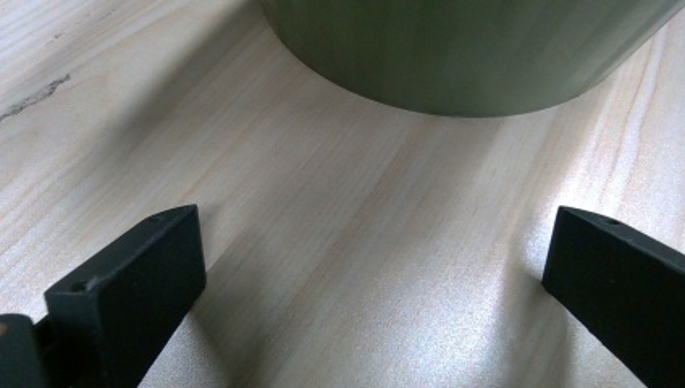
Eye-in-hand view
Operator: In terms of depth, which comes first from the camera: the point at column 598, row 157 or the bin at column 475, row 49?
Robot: The bin at column 475, row 49, by the look of it.
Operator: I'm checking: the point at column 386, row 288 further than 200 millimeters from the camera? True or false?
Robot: false
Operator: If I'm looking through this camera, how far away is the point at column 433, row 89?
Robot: 108 millimeters from the camera.
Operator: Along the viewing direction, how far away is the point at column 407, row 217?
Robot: 105 millimeters, roughly.
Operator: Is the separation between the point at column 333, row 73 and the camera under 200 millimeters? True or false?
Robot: true
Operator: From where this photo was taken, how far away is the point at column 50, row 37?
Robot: 140 millimeters or so.
